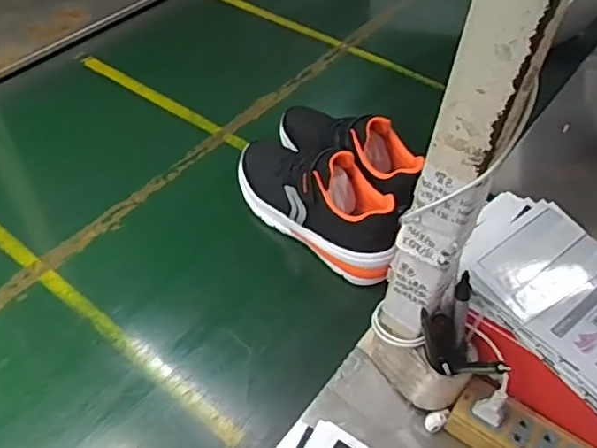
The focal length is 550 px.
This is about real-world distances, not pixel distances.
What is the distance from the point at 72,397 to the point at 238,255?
26.6 centimetres

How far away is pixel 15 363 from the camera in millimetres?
598

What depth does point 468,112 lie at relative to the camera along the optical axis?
0.358 meters

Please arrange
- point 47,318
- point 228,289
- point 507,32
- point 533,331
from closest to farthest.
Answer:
point 507,32, point 533,331, point 47,318, point 228,289

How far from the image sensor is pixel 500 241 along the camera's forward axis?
0.596 meters

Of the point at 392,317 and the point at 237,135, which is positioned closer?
the point at 392,317

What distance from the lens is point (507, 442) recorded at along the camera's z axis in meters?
0.518

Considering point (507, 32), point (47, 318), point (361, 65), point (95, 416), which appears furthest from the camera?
point (361, 65)

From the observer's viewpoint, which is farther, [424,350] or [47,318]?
[47,318]

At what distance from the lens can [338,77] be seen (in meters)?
1.112

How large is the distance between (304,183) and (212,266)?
0.169 metres

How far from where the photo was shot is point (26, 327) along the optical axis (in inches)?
24.88

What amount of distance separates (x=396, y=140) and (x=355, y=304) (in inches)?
9.14

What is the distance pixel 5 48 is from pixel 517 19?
0.957m

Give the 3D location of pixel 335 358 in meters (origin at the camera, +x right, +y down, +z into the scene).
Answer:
(0.041, 0.148, 0.616)

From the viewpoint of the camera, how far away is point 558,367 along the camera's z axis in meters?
0.498

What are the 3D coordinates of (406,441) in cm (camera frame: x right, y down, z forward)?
(10.5, 21.3, 55.1)

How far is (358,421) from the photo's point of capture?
1.840 feet

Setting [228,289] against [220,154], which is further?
[220,154]

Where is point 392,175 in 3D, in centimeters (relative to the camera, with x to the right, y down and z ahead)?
(11.5, -5.9, 69.3)

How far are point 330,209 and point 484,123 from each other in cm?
32.8

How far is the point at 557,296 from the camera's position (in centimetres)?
54.3

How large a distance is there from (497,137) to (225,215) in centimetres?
46.4
